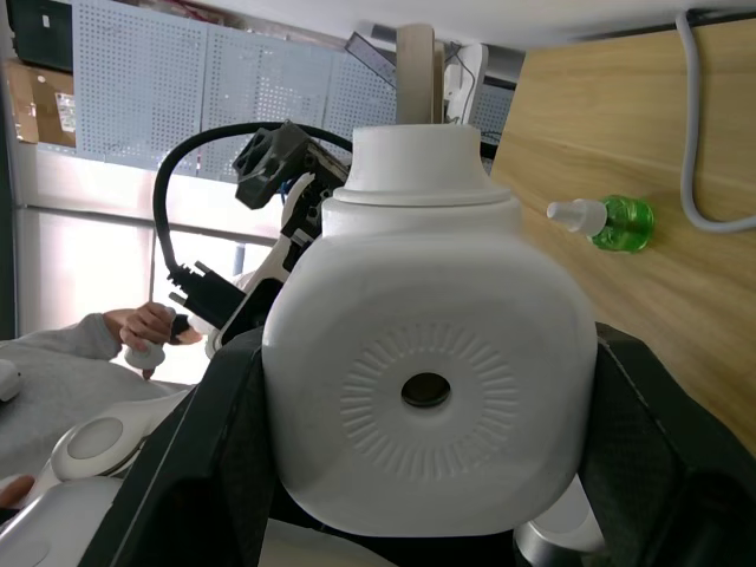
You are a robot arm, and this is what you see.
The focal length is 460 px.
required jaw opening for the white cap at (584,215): 25 mm
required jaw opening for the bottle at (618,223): 39 mm
